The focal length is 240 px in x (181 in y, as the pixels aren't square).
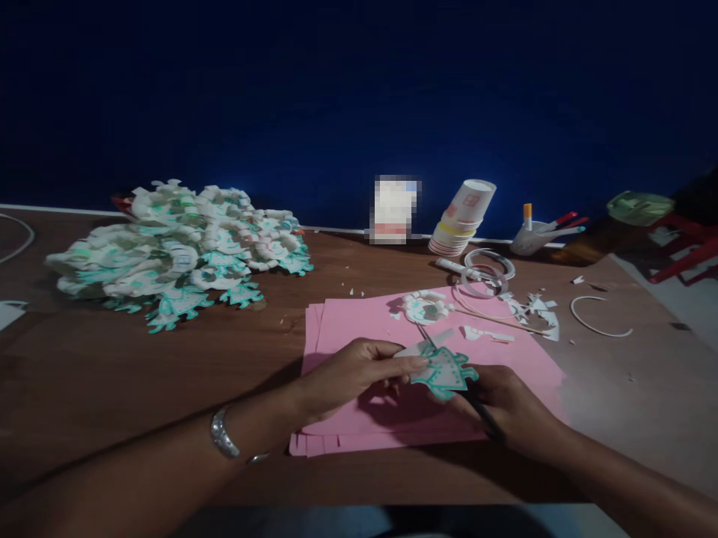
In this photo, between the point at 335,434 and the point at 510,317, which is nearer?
the point at 335,434

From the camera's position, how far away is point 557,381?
0.919 feet

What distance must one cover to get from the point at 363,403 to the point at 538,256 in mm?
499

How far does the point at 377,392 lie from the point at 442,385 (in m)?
0.095

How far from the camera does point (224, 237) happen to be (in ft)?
1.229

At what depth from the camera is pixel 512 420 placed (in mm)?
184

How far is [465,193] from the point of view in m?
0.358

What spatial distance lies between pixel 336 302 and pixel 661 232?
2.926 meters

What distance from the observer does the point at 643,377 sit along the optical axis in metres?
0.283

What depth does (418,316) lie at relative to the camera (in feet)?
1.144

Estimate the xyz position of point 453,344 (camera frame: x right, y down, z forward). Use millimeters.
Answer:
(131, 140, 318)

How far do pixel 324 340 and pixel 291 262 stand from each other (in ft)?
0.615

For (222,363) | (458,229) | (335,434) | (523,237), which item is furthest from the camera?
(523,237)

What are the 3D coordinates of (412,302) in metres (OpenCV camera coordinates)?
(0.085, 0.069, 0.364)

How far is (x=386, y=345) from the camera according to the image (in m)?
0.246

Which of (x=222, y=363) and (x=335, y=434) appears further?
(x=222, y=363)

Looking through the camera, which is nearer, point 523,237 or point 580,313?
point 580,313

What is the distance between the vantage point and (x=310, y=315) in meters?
0.355

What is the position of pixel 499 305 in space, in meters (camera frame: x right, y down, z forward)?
(0.233, 0.080, 0.371)

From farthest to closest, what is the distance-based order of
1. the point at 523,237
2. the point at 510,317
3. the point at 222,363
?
the point at 523,237 > the point at 510,317 > the point at 222,363

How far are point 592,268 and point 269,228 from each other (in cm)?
64.5

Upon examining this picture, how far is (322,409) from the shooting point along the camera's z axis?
0.695 feet

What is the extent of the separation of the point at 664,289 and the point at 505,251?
68.10 inches
